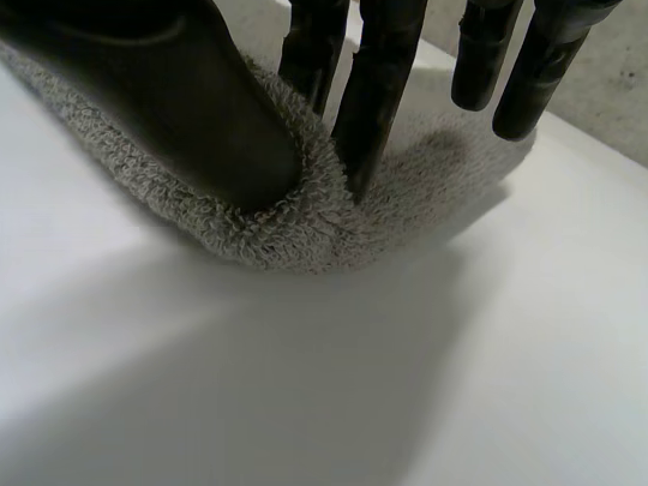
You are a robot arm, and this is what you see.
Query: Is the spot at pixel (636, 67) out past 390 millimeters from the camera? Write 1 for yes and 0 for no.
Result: 1
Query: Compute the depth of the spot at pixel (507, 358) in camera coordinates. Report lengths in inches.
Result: 8.5 inches.
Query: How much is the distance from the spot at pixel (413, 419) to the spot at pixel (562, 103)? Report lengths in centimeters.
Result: 53.8 centimeters.
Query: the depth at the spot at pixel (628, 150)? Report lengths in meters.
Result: 0.554 meters.
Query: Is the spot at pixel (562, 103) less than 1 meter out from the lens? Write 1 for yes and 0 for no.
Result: 1
